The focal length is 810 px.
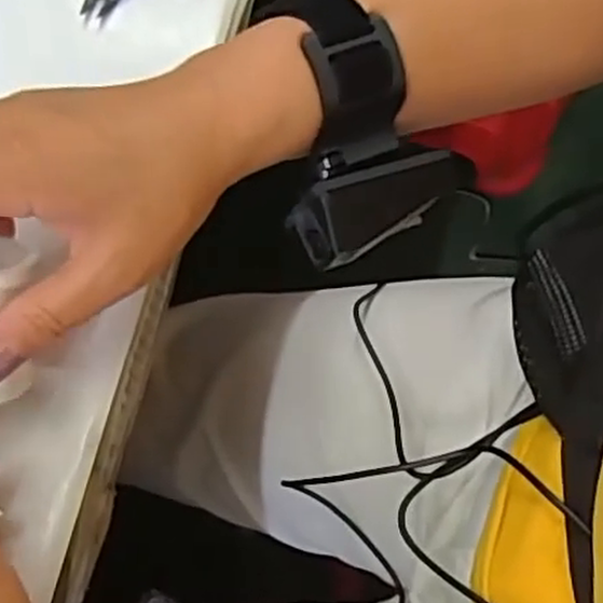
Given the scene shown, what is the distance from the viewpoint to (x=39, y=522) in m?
0.30

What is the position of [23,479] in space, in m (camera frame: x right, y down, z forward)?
(-0.108, 0.070, 0.306)

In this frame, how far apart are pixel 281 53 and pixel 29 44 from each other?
153 mm

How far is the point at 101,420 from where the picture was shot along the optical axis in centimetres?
31.7

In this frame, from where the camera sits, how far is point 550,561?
0.34 meters

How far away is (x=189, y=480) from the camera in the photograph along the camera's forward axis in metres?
0.55

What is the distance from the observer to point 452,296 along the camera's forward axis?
1.690 feet

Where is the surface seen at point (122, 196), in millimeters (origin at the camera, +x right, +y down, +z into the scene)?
(-60, -34, 272)

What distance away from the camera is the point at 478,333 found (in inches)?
18.98

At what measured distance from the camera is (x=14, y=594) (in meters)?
0.24

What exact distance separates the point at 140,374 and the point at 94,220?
0.307ft

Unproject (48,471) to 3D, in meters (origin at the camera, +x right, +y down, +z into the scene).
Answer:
(-0.099, 0.067, 0.308)

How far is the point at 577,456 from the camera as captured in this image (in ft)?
1.17

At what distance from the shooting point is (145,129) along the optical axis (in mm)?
277
